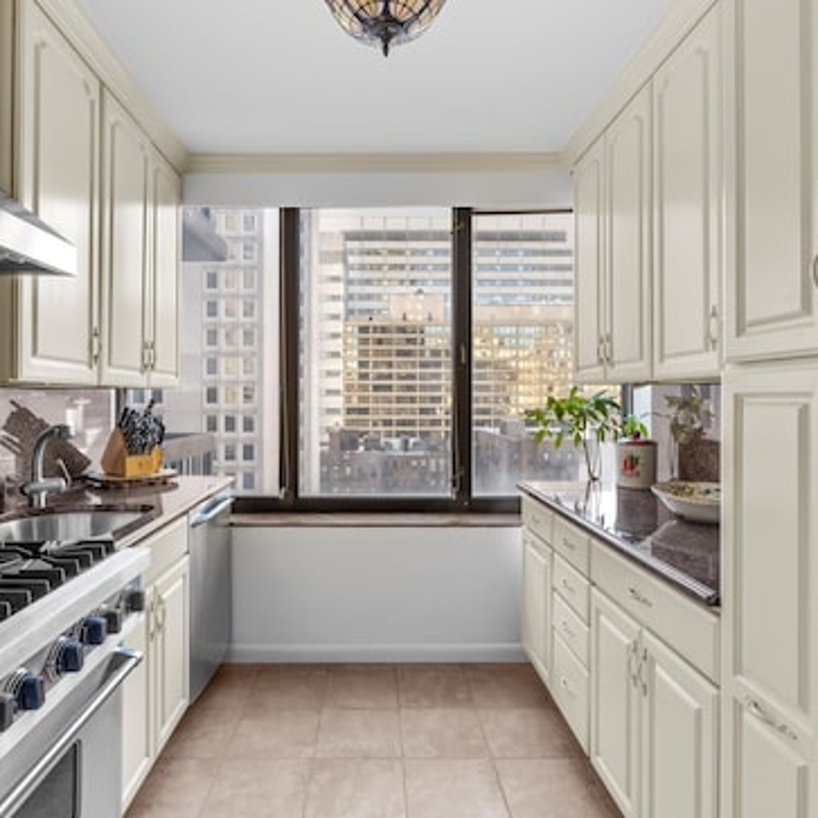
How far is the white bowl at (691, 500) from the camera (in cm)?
237.1
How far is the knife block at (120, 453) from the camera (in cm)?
319.5
